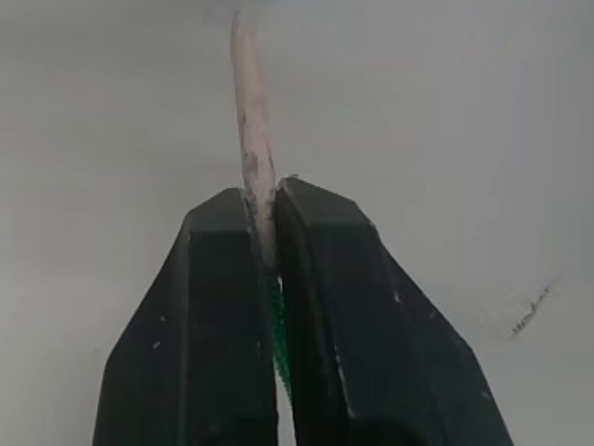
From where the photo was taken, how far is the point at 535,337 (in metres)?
0.15

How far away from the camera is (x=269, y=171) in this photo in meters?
0.10

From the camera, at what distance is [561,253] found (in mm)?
163

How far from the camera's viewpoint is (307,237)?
0.08m

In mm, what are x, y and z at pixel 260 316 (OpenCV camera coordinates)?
(-4, 9, 69)

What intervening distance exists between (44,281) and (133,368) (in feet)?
0.29

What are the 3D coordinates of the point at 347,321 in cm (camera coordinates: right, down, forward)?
(0.5, 0.9, 6.9)

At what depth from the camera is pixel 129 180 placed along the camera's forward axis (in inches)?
6.26

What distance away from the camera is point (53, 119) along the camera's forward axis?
16.5 cm

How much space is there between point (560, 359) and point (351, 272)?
9.3 cm

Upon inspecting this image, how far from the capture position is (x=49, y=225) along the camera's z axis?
0.15 meters

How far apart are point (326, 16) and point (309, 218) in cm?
12.2

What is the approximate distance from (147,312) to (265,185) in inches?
1.24

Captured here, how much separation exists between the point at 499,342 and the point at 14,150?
117mm

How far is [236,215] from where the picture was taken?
86mm

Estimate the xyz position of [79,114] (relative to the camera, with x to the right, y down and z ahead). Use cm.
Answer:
(-5.5, -2.7, 16.7)

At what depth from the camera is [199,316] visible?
69 millimetres
